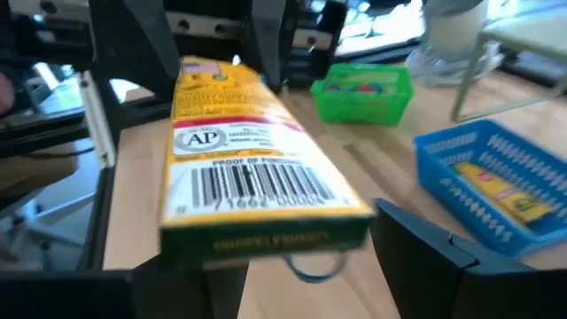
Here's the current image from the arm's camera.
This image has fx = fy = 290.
[request] What depth would a depth sensor at the camera report for the point at x=396, y=67? In centimetres, please.
[reply] Roughly 49.5 cm from the viewpoint.
[request] Need depth of the point at x=529, y=256 from the camera. In centimetres, please.
[reply] Looks like 26.4 cm.
[request] What's the distance between the point at x=493, y=160 and the point at x=396, y=67? In centimetres, please.
[reply] approx 22.9 cm
[request] Does the point at x=275, y=58 appear deeper in the image than the point at x=493, y=160?
[reply] No
[request] Please tell me the depth of the point at x=209, y=295 as seen from the camera. In centimetres, please.
[reply] The point at x=209, y=295 sits about 6.1 cm away.
